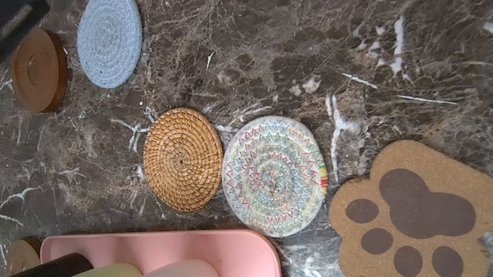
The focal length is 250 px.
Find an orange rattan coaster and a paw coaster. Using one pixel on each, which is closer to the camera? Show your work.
Orange rattan coaster: at (183, 148), depth ≈ 27.4 cm
Paw coaster: at (412, 219), depth ≈ 19.8 cm
Depths: 19.8 < 27.4
Answer: paw coaster
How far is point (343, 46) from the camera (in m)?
0.211
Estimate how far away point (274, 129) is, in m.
0.232
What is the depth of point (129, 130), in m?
0.307
